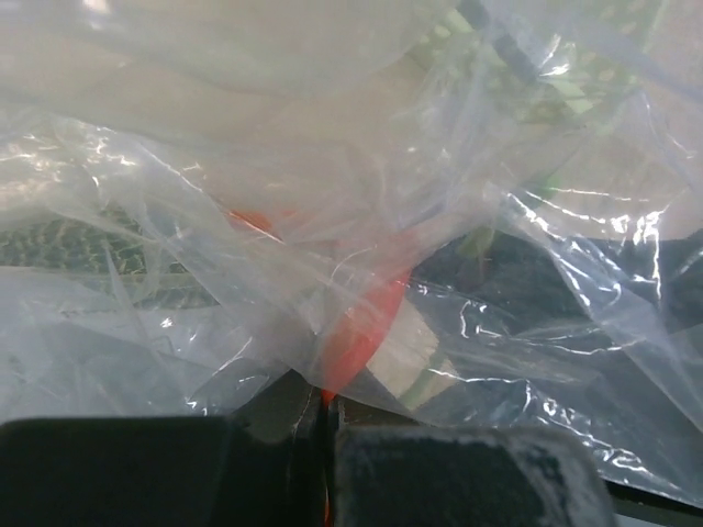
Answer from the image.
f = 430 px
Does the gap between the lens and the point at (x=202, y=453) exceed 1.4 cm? yes
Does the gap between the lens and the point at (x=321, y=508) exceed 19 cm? no
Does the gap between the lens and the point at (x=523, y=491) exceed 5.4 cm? no
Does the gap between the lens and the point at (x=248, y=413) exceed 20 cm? no
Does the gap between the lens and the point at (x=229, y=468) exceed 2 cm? yes
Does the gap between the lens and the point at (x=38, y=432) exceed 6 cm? no
